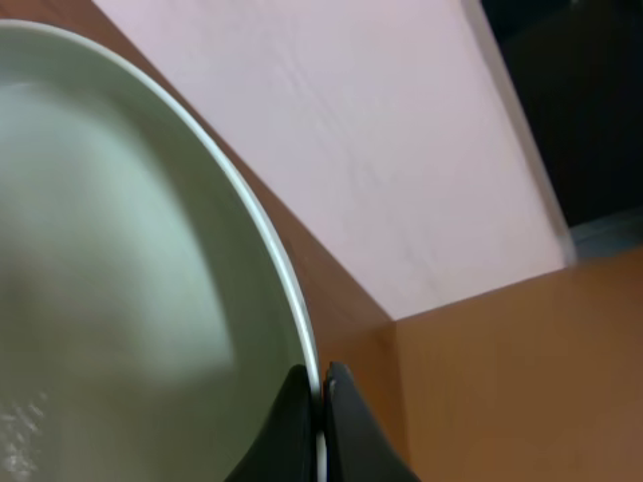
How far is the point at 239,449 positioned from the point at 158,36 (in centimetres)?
53.3

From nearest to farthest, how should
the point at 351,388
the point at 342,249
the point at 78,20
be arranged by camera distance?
1. the point at 351,388
2. the point at 78,20
3. the point at 342,249

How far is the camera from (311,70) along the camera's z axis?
556mm

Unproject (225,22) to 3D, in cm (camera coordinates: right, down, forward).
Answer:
(-11.3, -25.8, 50.5)

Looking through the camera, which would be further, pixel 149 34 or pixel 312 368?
pixel 149 34

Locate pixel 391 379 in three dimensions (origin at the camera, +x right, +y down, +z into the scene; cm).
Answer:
(13.5, 26.7, 84.2)

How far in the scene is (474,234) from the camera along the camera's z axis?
2.604ft

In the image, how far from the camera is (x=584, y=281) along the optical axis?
0.823 meters

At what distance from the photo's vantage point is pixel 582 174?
0.725 meters

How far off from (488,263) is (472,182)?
21.4cm

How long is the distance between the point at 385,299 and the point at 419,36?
0.538m

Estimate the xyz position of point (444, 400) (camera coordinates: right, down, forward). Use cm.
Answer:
(22.8, 29.8, 81.5)

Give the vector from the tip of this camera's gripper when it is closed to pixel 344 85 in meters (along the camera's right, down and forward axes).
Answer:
(0.034, -0.240, 0.478)

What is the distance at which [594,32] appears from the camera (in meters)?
0.554

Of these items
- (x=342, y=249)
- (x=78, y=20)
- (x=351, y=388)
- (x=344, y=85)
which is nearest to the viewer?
(x=351, y=388)

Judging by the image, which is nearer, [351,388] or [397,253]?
[351,388]

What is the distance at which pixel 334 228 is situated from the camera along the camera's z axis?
2.528ft

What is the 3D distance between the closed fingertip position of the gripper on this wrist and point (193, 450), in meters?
0.043

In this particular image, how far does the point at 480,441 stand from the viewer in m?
0.743

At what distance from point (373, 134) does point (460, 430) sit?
21.01 inches

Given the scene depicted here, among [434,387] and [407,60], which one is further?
[434,387]

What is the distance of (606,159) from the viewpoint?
70.5 centimetres

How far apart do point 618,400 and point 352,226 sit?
0.494 m

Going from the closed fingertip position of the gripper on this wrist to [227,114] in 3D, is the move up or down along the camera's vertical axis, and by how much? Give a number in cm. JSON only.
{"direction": "up", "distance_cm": 21.0}

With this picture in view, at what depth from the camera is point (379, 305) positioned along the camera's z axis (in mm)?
934

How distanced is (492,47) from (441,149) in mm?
154

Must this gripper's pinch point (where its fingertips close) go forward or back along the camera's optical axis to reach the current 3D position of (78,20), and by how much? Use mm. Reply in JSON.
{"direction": "forward", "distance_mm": 370}
